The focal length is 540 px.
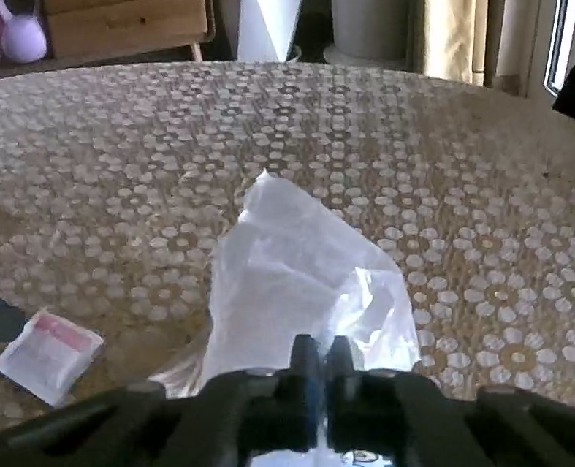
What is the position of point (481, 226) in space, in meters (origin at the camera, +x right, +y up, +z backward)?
(0.127, 0.005, -0.344)

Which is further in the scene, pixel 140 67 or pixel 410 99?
pixel 140 67

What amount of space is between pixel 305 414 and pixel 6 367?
0.757ft

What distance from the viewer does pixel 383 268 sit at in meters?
0.175

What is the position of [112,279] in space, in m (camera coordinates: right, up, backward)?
(-0.109, -0.029, -0.326)

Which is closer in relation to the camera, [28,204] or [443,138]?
[28,204]

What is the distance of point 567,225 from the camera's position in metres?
0.339

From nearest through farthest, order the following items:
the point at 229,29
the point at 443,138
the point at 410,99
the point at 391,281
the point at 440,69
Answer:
the point at 391,281, the point at 443,138, the point at 410,99, the point at 440,69, the point at 229,29

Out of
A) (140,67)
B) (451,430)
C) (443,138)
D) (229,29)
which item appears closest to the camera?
(451,430)

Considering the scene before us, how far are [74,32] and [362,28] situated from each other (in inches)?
35.28

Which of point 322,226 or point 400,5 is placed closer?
point 322,226

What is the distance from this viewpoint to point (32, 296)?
1.038 feet

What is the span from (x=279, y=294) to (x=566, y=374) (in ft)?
0.572

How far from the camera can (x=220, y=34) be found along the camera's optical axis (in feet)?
5.545

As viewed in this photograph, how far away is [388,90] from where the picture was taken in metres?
0.510

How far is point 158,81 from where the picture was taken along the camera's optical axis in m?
0.558

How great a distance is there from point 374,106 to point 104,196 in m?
0.249

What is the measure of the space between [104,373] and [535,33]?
4.817ft

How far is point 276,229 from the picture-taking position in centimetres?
18.4

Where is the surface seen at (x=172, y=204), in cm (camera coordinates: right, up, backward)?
(-8.2, 2.0, -38.2)

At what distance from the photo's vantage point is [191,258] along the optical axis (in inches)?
13.28

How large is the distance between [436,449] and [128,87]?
552 millimetres

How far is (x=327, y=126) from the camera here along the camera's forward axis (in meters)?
0.460
